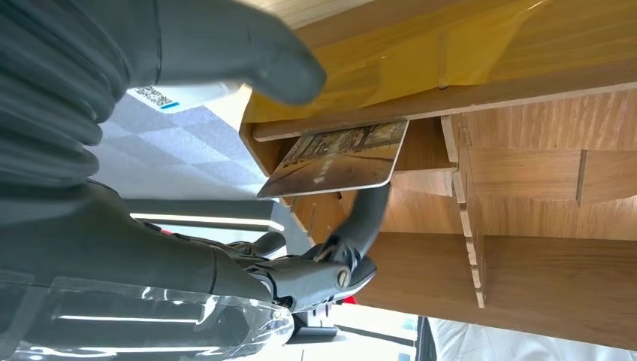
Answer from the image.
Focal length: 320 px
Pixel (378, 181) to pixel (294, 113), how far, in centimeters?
approx. 7.0 cm
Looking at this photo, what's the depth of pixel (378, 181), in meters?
approx. 0.099 m
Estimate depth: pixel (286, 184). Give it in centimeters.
approx. 12.1 cm
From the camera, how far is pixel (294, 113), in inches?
approx. 6.0 in
